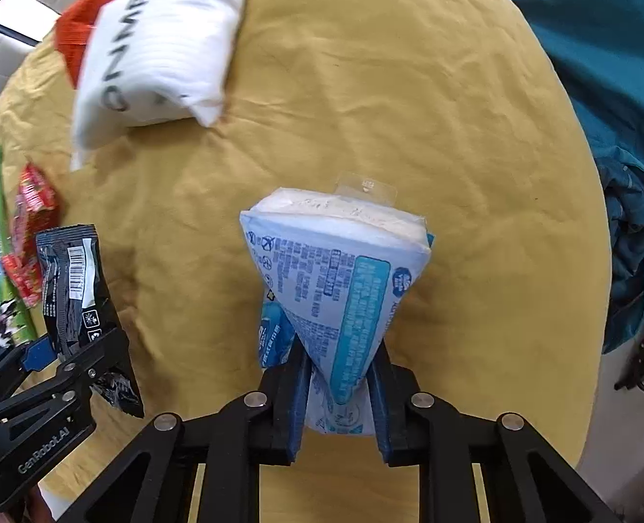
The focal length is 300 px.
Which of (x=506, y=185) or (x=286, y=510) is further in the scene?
(x=286, y=510)

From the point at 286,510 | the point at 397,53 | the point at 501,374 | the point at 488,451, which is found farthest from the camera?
the point at 286,510

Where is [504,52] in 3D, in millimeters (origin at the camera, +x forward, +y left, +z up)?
(88, -77, 91)

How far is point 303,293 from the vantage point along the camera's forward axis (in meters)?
0.08

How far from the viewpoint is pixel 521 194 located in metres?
0.10

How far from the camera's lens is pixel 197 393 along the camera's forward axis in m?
0.15

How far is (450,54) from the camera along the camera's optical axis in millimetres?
92

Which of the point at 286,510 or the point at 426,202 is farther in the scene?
the point at 286,510

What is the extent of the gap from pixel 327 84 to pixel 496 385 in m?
0.15

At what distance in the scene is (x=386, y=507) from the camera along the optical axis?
14.8 cm

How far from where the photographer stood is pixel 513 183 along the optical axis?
100mm

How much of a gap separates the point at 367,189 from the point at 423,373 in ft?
0.27

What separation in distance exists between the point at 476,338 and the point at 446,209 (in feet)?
0.19

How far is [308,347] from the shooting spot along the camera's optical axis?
0.291ft

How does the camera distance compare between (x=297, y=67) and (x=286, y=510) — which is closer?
(x=297, y=67)

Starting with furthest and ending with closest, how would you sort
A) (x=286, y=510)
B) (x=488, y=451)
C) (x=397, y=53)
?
1. (x=286, y=510)
2. (x=397, y=53)
3. (x=488, y=451)

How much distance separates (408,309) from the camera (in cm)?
11.6

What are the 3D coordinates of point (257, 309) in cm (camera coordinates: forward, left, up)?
(12.8, 2.8, -2.1)

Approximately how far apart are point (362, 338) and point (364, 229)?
0.03 m

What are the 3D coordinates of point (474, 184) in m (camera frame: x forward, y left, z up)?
(0.102, -0.058, 0.030)

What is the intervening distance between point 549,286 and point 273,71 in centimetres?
15.3

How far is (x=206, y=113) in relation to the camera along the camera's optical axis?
11.5 cm

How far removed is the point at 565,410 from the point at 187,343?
0.22 metres
